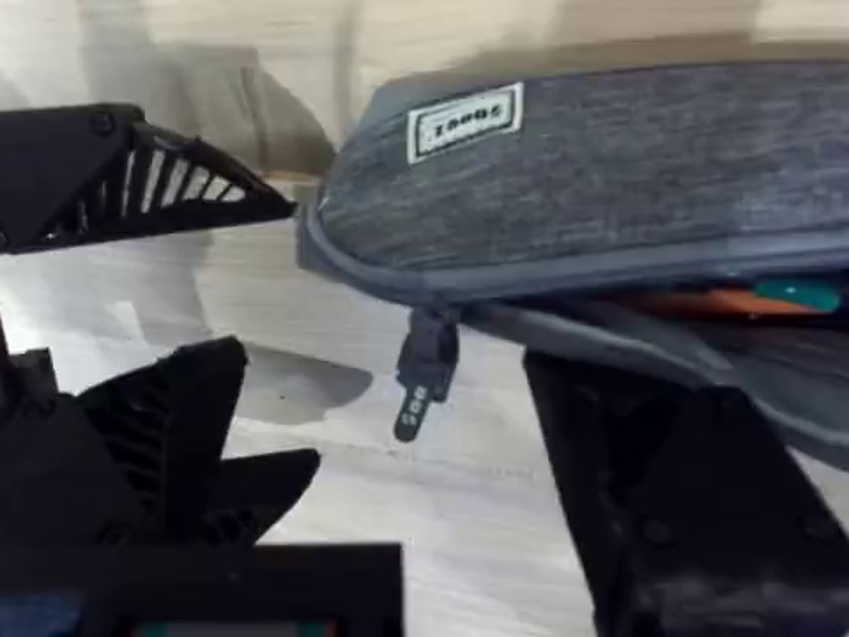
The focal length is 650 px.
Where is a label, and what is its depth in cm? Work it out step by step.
Position in the image: (448, 124)
Edge pixels: (407, 138), (522, 102)
Span in pixels = √((522 − 407)² + (138 − 102)²) = 121 px
Actual span ≈ 3.6 cm
Depth = focal length × actual span / span in pixels = 650 × 3.6 / 121 = 19.3 cm
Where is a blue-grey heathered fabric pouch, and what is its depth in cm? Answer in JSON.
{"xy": [561, 186], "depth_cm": 16.4}
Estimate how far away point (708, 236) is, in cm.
14.4
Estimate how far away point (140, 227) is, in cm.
21.0
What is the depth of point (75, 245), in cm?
20.4
